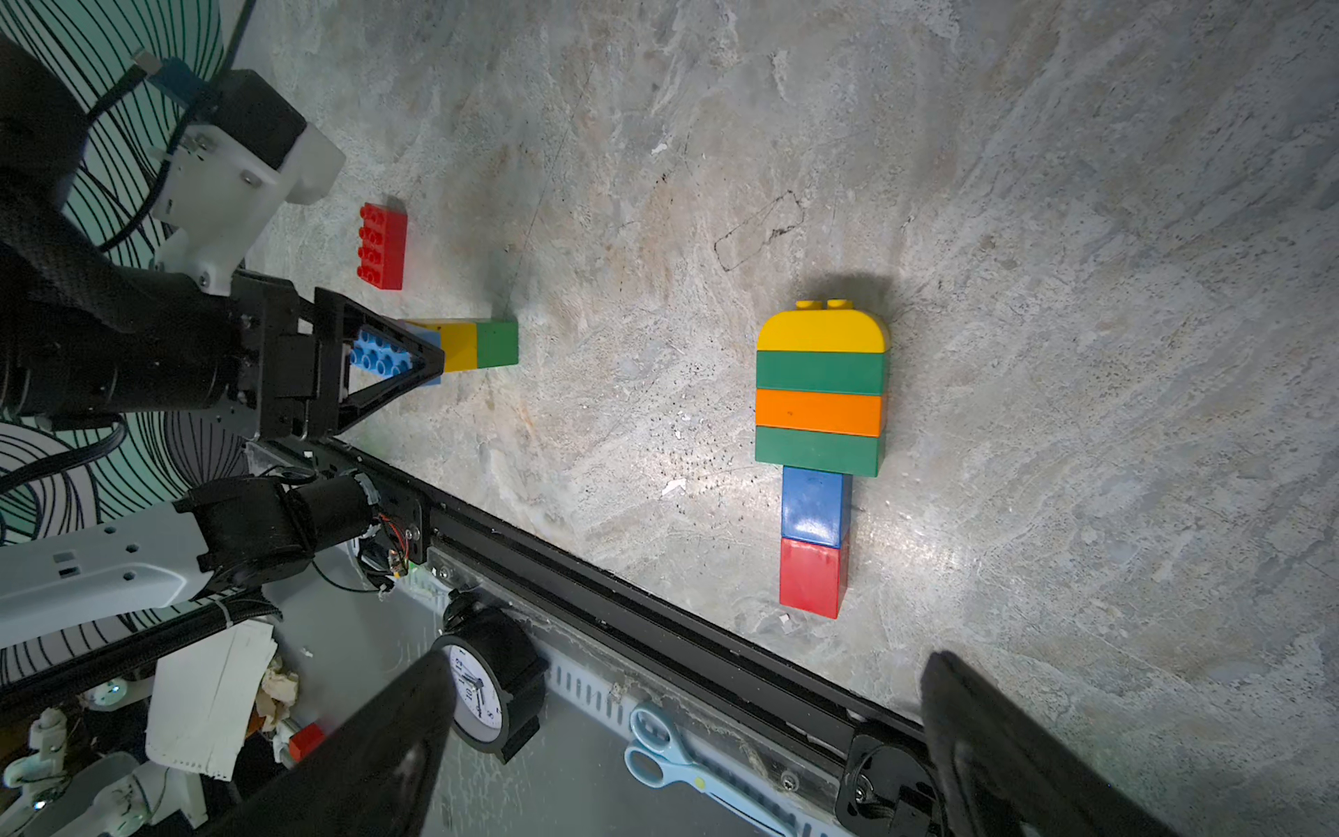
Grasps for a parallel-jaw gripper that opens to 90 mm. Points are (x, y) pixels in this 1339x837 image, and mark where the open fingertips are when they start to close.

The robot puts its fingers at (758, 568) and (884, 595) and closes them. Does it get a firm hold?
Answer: No

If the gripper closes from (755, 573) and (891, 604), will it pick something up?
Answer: No

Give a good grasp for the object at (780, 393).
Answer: [[750, 446], [907, 465]]

